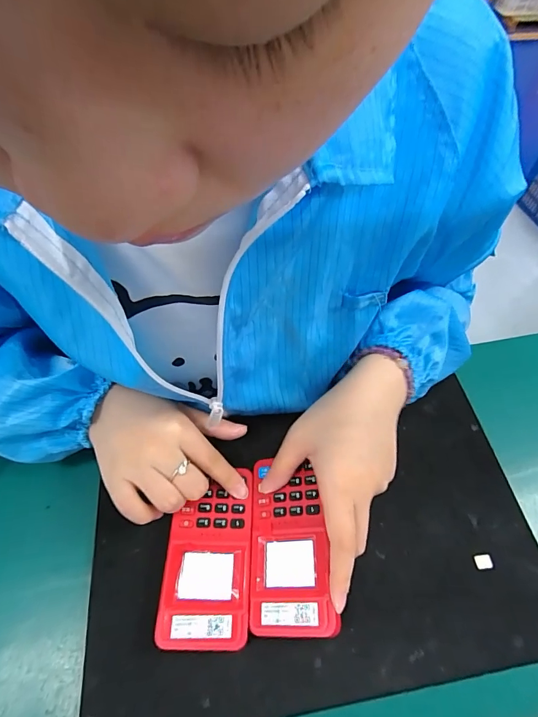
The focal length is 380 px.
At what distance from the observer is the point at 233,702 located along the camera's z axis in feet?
0.82

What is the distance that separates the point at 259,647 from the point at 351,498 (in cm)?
12.7

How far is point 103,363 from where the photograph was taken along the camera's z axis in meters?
0.25

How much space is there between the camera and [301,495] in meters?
0.30

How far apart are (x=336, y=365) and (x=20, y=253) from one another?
232 mm

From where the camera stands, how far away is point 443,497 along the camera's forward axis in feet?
1.06

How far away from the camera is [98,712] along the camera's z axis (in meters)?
0.24

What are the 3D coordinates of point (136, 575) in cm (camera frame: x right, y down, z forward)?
(-9.8, 16.1, 28.3)

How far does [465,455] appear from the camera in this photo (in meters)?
0.34

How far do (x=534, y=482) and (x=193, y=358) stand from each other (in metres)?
0.32

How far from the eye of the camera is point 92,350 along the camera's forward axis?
0.809ft

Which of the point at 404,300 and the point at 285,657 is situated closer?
the point at 285,657

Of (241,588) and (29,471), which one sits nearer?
(241,588)

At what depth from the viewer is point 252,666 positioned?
0.868ft

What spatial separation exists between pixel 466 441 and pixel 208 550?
0.803 ft

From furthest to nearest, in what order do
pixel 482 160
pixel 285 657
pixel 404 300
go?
pixel 404 300
pixel 285 657
pixel 482 160

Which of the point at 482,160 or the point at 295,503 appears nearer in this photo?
the point at 482,160

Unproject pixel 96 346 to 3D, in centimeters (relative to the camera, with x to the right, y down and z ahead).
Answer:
(-11.1, -0.8, 24.6)

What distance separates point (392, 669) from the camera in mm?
264

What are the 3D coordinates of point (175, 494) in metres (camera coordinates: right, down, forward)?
(-0.065, 0.095, 0.268)

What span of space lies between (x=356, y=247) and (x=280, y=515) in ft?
0.68

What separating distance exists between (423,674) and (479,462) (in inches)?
6.69

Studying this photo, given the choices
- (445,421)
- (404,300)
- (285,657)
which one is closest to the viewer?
(285,657)
